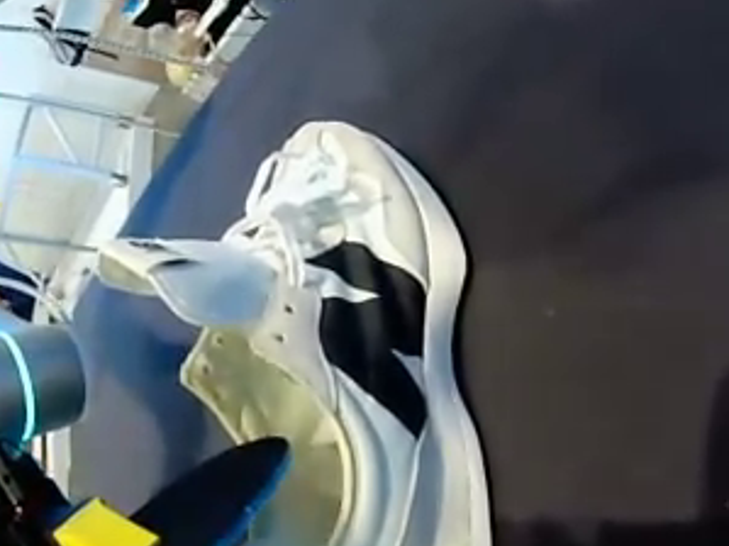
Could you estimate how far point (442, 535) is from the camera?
That's 0.208 m.
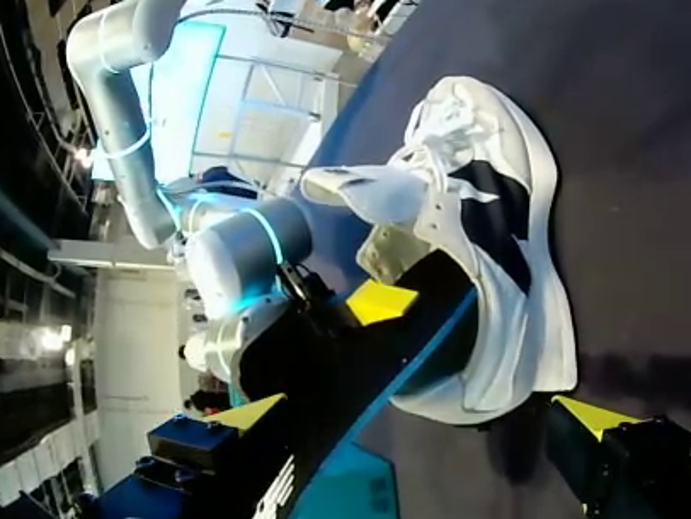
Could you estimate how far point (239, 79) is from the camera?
That's 3.179 m.
